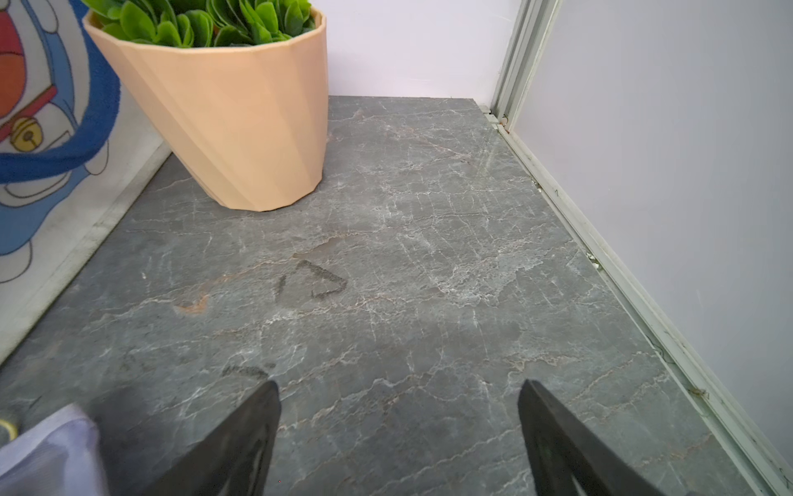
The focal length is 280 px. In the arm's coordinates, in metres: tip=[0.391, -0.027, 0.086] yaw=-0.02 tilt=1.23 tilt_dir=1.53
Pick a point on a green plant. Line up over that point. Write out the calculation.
Green plant: at (231, 112)
Spot straight below the gripper: (391, 444)
Error right in the picture ≈ -0.104 m
Error up in the picture ≈ 0.138 m
Picture right, in the arm's axes = (cos(yaw), sin(yaw)) = (cos(-0.02), sin(-0.02)) = (1.000, -0.020)
Picture up, in the arm's axes = (-sin(yaw), cos(yaw)) = (0.020, 1.000)
Move = error right × picture right + error up × picture up = -0.104 × (1.000, -0.020) + 0.138 × (0.020, 1.000) = (-0.101, 0.140) m
New position = tip + move = (0.391, -0.027) + (-0.101, 0.140) = (0.290, 0.113) m
Distance to move = √((-0.101)² + 0.140²) = 0.173 m
Lined up to begin with (within 0.02 m)? 0.173 ≥ 0.02, so no
